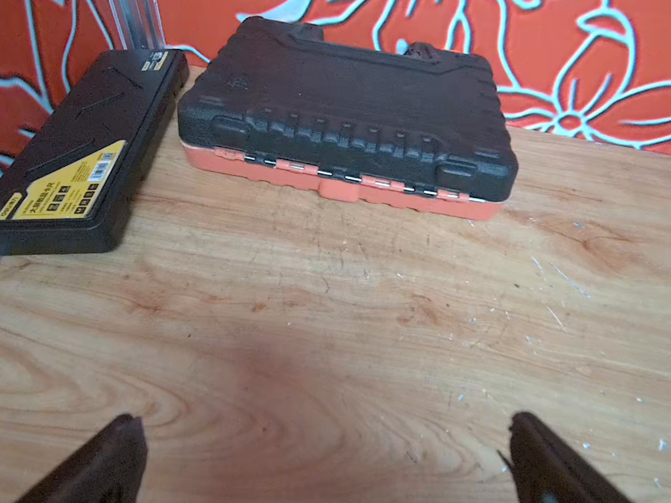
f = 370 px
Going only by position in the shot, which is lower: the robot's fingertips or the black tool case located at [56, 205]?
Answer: the robot's fingertips
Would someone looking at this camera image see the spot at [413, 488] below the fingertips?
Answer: yes
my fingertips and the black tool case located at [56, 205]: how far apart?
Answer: 24.5 cm
